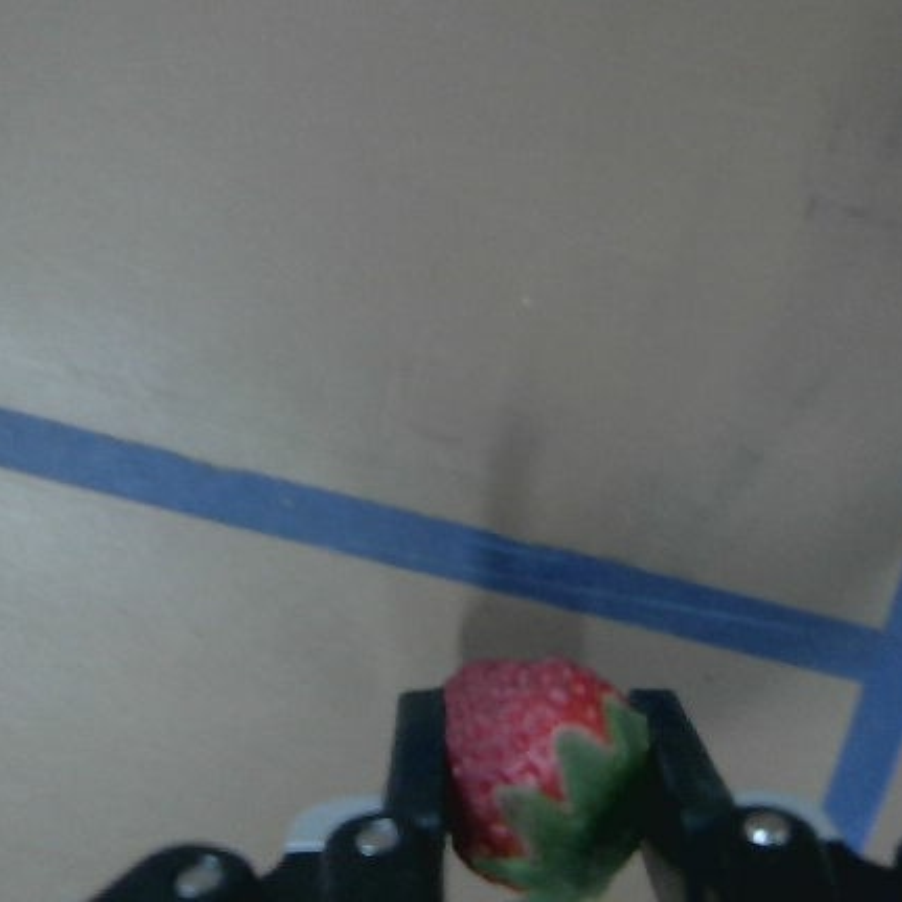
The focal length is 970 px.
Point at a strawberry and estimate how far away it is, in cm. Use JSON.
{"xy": [549, 746], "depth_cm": 12.8}
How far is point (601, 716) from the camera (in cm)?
13.1
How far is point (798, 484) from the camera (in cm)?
15.7
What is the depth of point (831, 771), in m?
0.17
